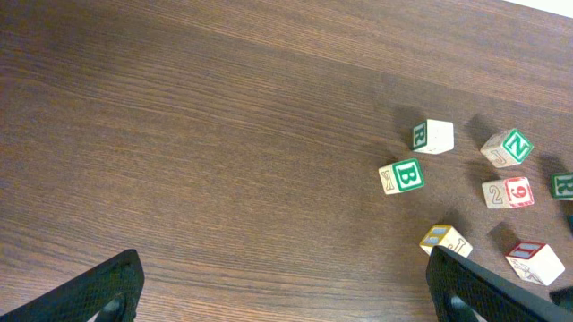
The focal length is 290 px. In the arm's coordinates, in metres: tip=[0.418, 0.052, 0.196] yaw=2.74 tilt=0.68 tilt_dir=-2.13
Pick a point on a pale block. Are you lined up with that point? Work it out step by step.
Pale block: at (538, 266)
Where the gripper would land, going straight down: (261, 237)
Offset right in the image ≈ 0.284 m
Offset up in the image ≈ -0.029 m
Image right, in the arm's axes = (cos(yaw), sin(yaw)) = (cos(2.74), sin(2.74)) = (-0.920, 0.391)
Image up, in the arm's axes = (-sin(yaw), cos(yaw)) = (-0.391, -0.920)
Move = offset right × image right + offset up × image up = 0.284 × (-0.920, 0.391) + (-0.029) × (-0.391, -0.920) = (-0.250, 0.138) m
Goal = tip + move = (0.418, 0.052) + (-0.250, 0.138) = (0.168, 0.190) m
Length of the move = √((-0.250)² + 0.138²) = 0.286 m
Lined up (within 0.02 m)? 0.286 ≥ 0.02, so no
